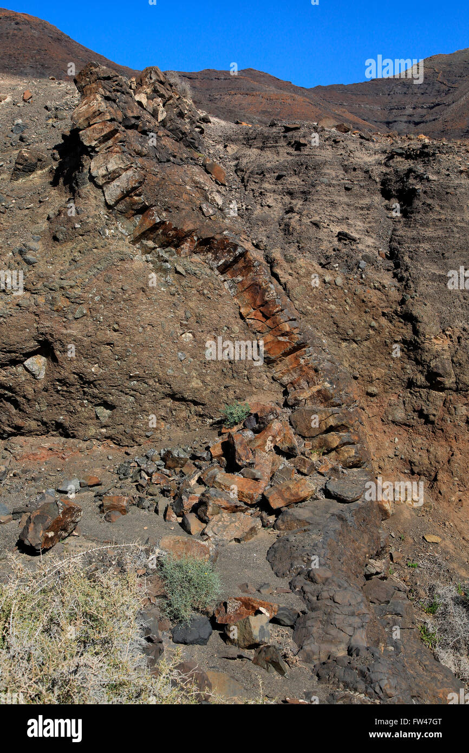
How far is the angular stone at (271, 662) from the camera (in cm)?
402.3
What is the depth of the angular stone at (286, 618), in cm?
453.5
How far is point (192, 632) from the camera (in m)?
4.250
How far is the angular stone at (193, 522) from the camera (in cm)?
579.3
